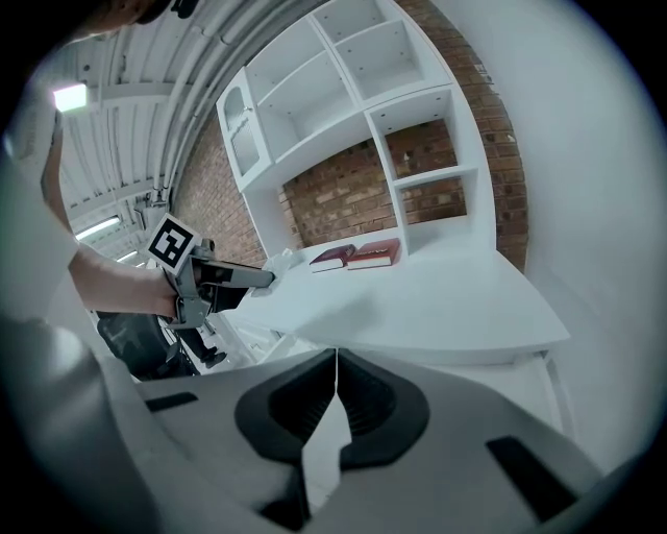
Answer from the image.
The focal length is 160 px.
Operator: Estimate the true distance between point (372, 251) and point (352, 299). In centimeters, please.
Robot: approx. 27.7 centimeters
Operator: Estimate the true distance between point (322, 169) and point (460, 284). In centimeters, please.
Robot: approx. 85.6 centimeters
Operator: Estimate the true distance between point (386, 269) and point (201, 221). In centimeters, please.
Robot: approx. 248.7 centimeters
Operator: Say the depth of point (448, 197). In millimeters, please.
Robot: approx. 590 millimeters
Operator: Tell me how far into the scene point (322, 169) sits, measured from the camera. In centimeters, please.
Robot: approx. 80.1 centimeters
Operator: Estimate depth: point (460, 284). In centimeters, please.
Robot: approx. 29.6 centimeters
